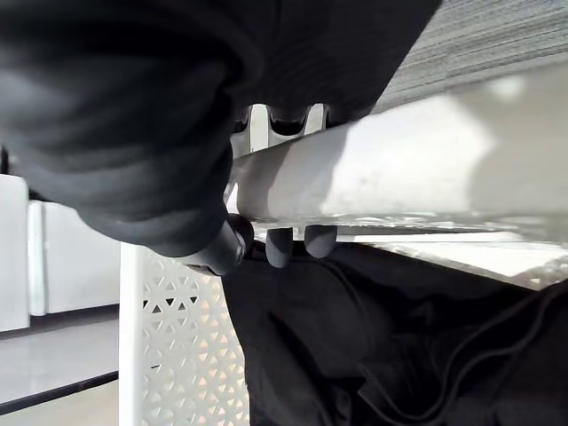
Operator: I want to know how far point (316, 202) is from the camera. (Unit: cm) A rough figure will do. Tell me briefly.
Robot: 9cm.
Operator: Distance from camera: which is greater, point (392, 140) or point (351, 277)? Tell me briefly.
Robot: The farther one is point (351, 277).
Operator: What's the spatial distance between point (502, 282) and point (392, 140)? (Unit: cm) A rough figure will do. Tell me briefly.
Robot: Roughly 13cm.
